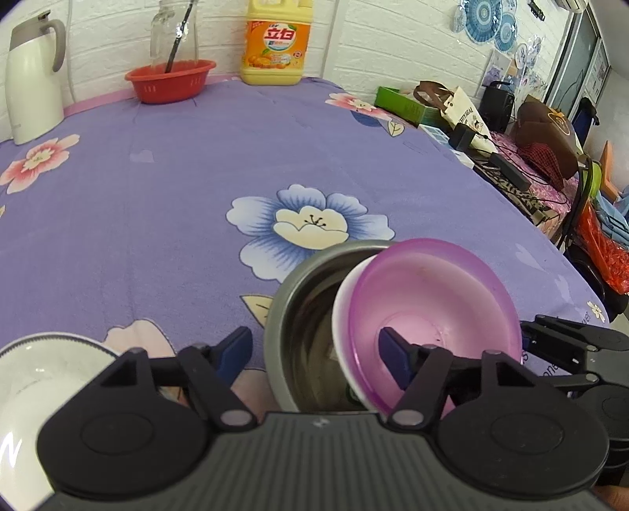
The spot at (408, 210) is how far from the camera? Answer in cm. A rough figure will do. Depth: 30 centimeters.
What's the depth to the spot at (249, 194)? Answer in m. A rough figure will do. About 0.26 meters from the camera.
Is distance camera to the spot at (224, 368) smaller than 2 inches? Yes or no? No.
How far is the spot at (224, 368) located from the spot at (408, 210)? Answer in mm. Roughly 250 millimeters.
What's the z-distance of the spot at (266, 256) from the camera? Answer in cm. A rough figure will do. I'd say 22 centimeters.
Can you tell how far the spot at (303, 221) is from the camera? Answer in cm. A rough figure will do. 25 centimeters.
